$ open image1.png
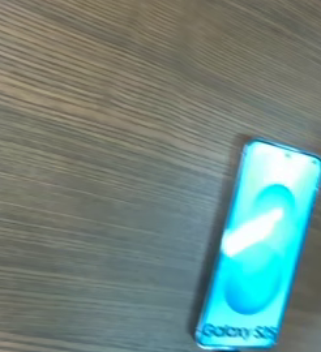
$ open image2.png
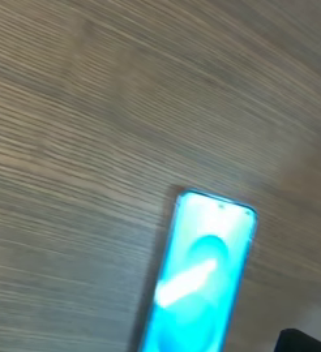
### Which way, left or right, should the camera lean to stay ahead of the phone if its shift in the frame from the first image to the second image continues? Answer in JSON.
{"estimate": "left"}

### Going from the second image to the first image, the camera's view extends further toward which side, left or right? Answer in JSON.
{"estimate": "left"}

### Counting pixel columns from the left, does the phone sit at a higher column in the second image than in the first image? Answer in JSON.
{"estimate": "no"}

